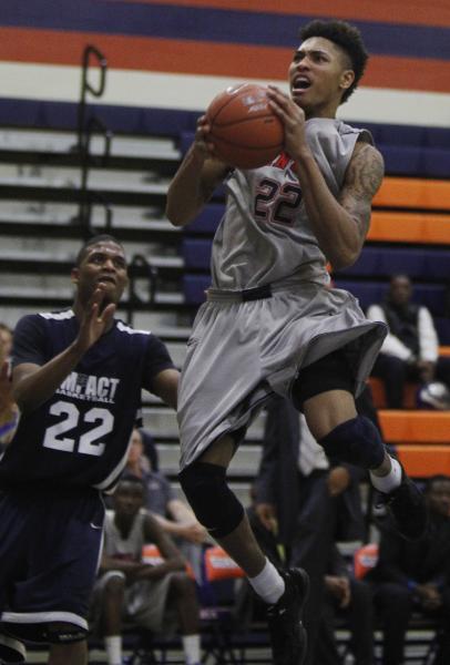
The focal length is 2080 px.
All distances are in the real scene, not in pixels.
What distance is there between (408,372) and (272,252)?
28.9ft

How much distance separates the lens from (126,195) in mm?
17235

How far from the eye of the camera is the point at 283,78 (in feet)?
61.6

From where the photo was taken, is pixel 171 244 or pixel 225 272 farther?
pixel 171 244

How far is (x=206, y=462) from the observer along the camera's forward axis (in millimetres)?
6334

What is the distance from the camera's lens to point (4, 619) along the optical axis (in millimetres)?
7203

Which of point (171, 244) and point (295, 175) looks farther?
point (171, 244)

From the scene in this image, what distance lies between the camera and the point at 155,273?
14.7 meters

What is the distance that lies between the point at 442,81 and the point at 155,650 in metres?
9.04

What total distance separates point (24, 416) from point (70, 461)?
0.76 feet

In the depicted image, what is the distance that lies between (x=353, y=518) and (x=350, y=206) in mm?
4838

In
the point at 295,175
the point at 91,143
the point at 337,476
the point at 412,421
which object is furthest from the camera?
the point at 91,143

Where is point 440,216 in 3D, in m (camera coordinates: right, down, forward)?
(1.87, -1.00, 17.99)

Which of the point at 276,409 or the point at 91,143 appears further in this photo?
the point at 91,143

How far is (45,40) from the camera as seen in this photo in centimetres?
1820

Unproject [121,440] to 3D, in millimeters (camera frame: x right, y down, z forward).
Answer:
(-369, 385, 7391)

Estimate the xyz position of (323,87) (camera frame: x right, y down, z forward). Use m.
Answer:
(0.31, -0.77, 6.52)

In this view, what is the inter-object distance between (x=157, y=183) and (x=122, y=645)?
22.4ft

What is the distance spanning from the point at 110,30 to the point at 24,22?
31.2 inches

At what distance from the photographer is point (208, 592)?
38.3 feet

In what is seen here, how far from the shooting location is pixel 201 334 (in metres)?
6.62

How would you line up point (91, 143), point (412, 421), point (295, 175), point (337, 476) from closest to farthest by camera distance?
point (295, 175), point (337, 476), point (412, 421), point (91, 143)

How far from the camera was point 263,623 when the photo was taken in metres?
11.5
